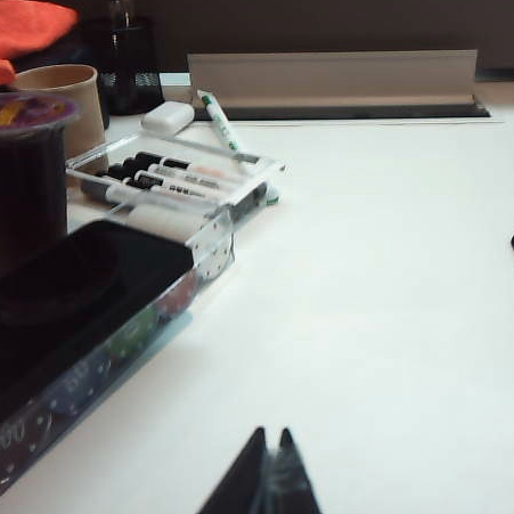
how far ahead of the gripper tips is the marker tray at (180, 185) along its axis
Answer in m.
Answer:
0.338
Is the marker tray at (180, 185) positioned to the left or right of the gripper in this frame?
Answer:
left
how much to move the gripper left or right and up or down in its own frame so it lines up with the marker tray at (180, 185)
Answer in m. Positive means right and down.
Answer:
-0.112, 0.090
